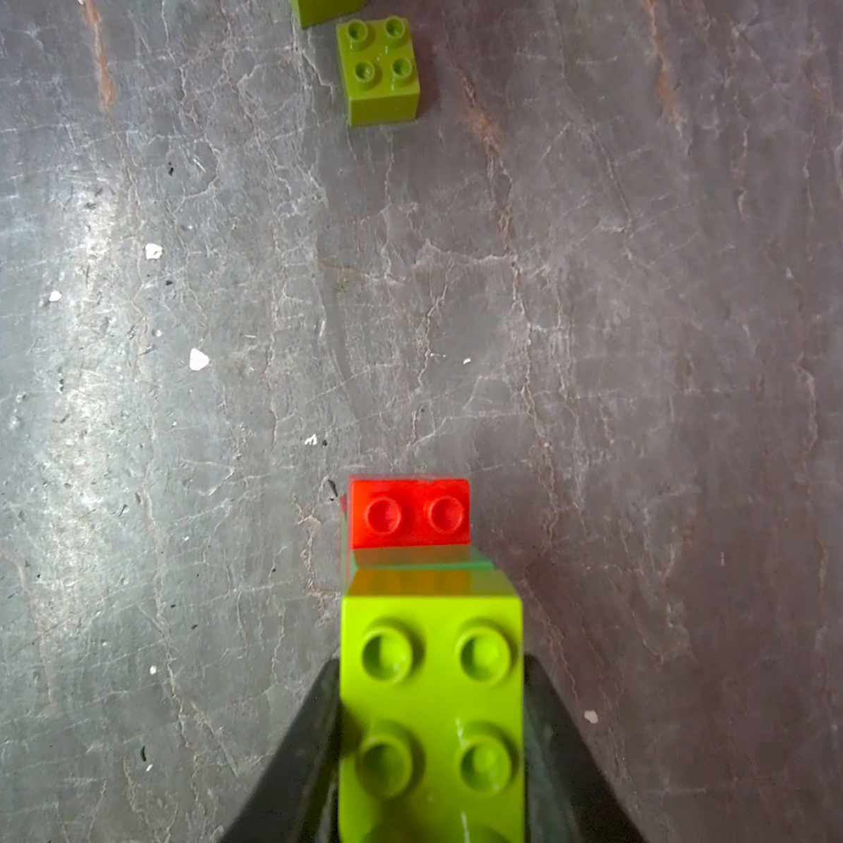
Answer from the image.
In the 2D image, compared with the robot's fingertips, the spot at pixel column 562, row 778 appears lower.
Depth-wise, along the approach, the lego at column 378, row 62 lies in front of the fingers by 18.3 centimetres.
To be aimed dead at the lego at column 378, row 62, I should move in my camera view up.
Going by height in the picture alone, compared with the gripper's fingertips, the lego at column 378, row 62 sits higher.
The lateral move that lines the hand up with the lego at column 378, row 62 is 1.9 centimetres to the left.
